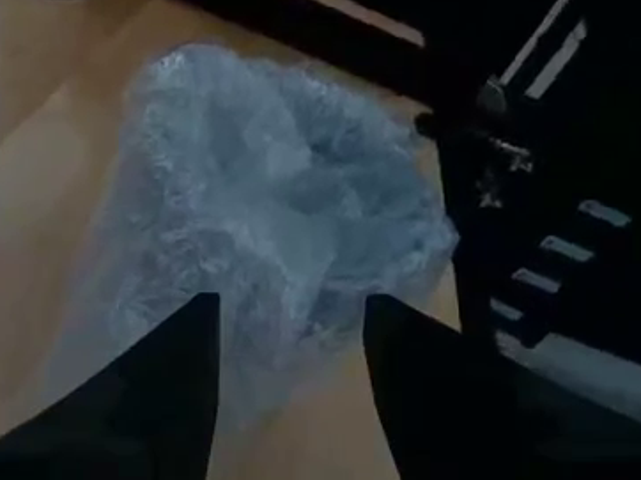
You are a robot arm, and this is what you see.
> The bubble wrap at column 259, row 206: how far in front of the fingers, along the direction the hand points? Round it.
about 5 centimeters
